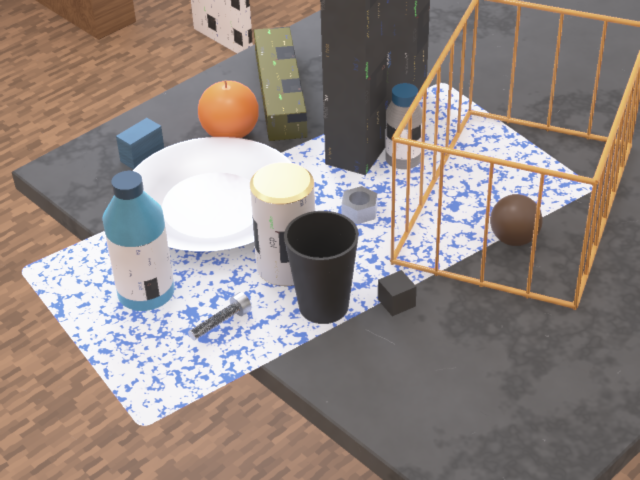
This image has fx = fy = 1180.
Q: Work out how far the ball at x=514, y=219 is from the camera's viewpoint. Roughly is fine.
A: The estimated depth of the ball at x=514, y=219 from the camera is 1.3 metres.
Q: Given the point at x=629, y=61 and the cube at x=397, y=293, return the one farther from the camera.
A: As for the point at x=629, y=61 and the cube at x=397, y=293, the farther away is the point at x=629, y=61.
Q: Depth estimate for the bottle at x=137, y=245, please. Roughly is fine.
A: From where the picture was taken, the bottle at x=137, y=245 is about 1.2 metres away.
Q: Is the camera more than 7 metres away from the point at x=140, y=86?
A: No
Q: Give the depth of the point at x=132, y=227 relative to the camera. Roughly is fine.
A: The camera is separated from the point at x=132, y=227 by 1.2 metres.
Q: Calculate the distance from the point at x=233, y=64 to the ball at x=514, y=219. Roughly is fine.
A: The distance of the point at x=233, y=64 from the ball at x=514, y=219 is about 0.5 metres.
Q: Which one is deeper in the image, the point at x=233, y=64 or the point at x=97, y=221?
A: When the point at x=97, y=221 and the point at x=233, y=64 are compared by camera distance, the farther is the point at x=233, y=64.
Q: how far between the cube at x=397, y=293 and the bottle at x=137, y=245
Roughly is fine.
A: The cube at x=397, y=293 and the bottle at x=137, y=245 are 0.3 metres apart.
